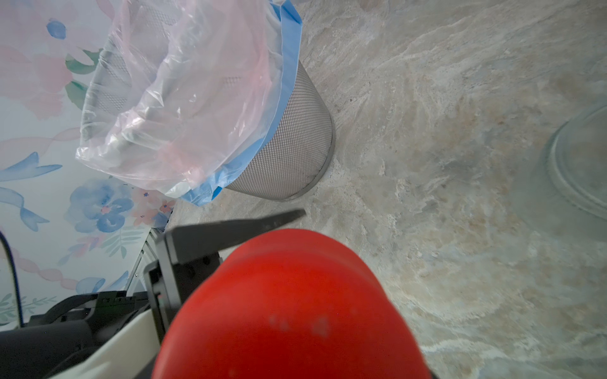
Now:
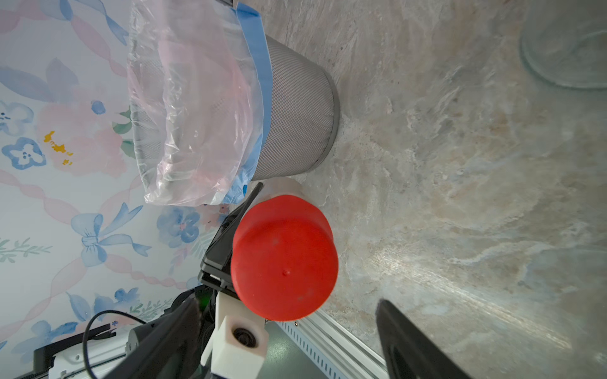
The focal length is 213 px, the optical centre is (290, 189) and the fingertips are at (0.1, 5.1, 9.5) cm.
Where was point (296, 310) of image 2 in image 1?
out of view
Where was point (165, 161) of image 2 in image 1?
[135, 112]
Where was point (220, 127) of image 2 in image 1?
[222, 107]
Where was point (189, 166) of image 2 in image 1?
[164, 134]
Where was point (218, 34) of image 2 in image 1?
[260, 12]
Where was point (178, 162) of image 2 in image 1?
[154, 121]
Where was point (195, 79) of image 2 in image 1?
[223, 35]
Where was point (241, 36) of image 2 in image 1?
[278, 31]
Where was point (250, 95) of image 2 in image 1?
[267, 91]
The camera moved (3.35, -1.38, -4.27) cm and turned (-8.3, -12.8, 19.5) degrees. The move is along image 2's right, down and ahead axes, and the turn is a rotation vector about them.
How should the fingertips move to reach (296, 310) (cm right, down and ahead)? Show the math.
Same point in image 1: out of view, so can't triangulate
Depth ~ 12.0 cm
Right of the camera ~ 0.4 cm
Down from the camera ~ 6.4 cm
Offset = (right, down, depth) - fingertips = (0.4, 6.4, 12.0) - (0.1, 5.1, 9.5) = (0.3, 1.3, 2.5) cm
If I closed now, would that point be between the fingertips? no
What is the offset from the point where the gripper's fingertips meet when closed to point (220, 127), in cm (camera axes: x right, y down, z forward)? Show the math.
Same point in image 1: (222, 107)
Lens distortion: small
With the camera's turn undone = (222, 107) rotated by (8.3, 12.8, -19.5) degrees = (240, 96)
Disparity in y = 96 - 127 = -31 px
Pixels from centre = 96 - 189 = -93 px
Depth = (focal length * move down - pixels from centre * move ahead) / disparity = (213 * (-1.38) - (-93) * (-4.27)) / (-31) = (-293.94 - 397.11) / (-31) = -691.05 / (-31) = 22.3 cm
Right of the camera ~ -7.3 cm
Down from the camera ~ -6.1 cm
Offset = (right, down, depth) - fingertips = (-7.3, -6.1, 22.3) - (0.1, 5.1, 9.5) = (-7.4, -11.2, 12.8) cm
If I closed now, would that point be between the fingertips? no
